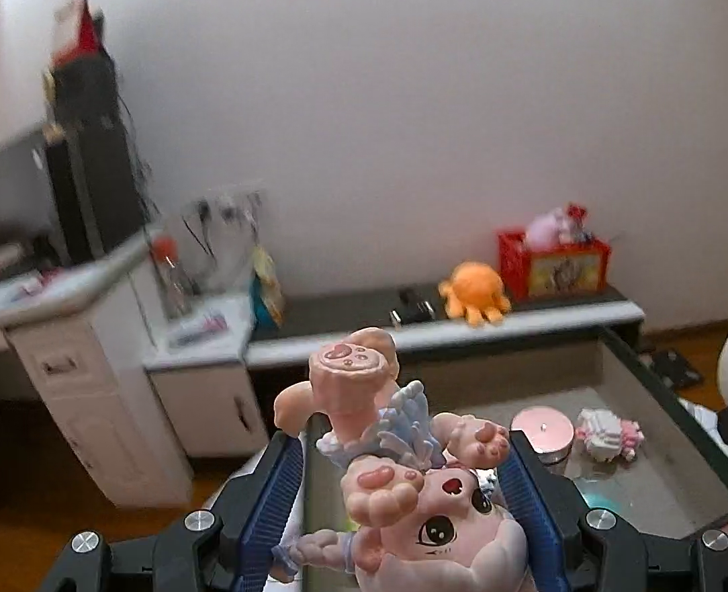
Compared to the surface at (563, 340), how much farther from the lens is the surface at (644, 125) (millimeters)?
810 millimetres

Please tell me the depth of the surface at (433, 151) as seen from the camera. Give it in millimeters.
1193 millimetres

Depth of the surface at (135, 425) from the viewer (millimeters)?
906 millimetres

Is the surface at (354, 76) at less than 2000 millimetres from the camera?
yep

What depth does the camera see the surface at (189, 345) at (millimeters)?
1058 millimetres

